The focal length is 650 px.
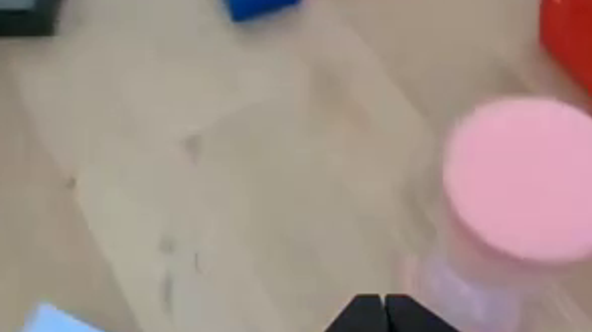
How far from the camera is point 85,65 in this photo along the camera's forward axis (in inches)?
11.56

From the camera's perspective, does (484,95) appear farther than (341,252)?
Yes

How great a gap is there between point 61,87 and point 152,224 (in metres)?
0.08

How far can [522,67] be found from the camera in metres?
0.29

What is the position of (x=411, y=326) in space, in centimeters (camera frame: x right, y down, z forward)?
(1.6, 2.2, 8.8)

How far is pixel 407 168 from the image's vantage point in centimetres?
26.4

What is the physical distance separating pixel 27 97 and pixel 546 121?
0.22m

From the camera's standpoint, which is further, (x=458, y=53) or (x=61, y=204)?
(x=458, y=53)

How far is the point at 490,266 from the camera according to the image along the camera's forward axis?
0.505 ft

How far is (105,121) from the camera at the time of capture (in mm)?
279

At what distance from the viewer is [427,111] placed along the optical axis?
10.89 inches

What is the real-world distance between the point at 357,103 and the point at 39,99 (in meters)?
0.14

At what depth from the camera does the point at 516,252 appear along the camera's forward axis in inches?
5.58

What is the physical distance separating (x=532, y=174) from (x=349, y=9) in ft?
0.57

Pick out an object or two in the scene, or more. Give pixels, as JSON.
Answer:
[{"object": "round pink-capped glass hourglass", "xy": [536, 186]}]

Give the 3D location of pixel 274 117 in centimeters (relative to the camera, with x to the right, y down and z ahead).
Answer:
(-0.9, -2.0, 27.7)

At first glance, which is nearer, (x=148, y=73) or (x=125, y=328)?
(x=125, y=328)

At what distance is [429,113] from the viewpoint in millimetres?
276
